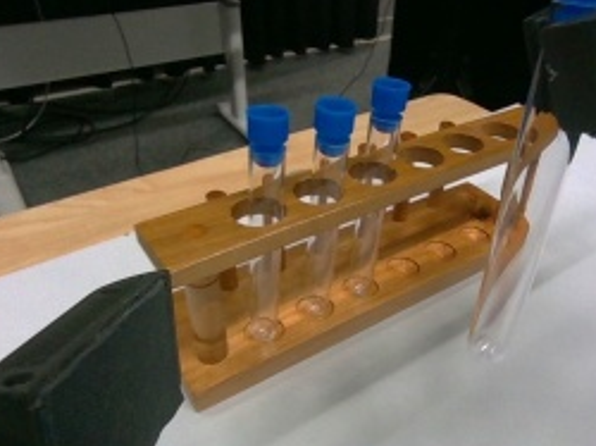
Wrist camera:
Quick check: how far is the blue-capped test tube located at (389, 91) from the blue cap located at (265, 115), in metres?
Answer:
0.056 m
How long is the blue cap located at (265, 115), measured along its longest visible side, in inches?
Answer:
0.9 in
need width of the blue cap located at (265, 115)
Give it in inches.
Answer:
0.6 in
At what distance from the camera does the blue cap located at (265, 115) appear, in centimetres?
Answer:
19.4 cm
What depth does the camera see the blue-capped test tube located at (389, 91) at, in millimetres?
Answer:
218 mm
